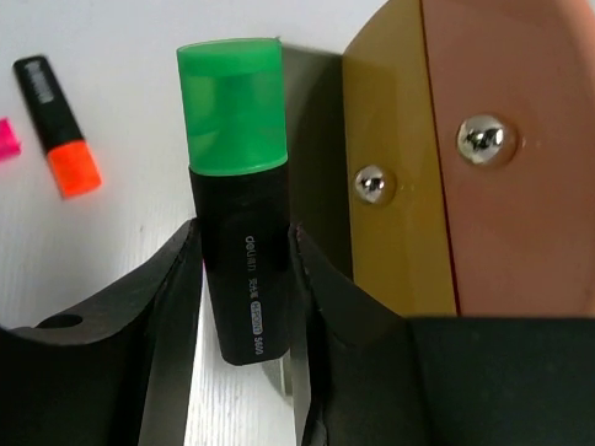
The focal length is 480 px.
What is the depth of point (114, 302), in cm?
8.4
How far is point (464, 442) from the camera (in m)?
0.03
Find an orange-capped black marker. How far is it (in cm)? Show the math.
Position in the image: (63, 143)
Opposite edges: (37, 132), (74, 117)
Size in pixels = √((74 − 37)² + (132 − 117)²) = 40 px
Physical size ≈ 2.6 cm
Distance from the camera = focal length × physical size / size in pixels = 480 × 2.6 / 40 = 31.2 cm
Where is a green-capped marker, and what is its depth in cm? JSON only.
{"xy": [232, 76], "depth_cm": 11.9}
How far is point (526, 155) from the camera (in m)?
0.18
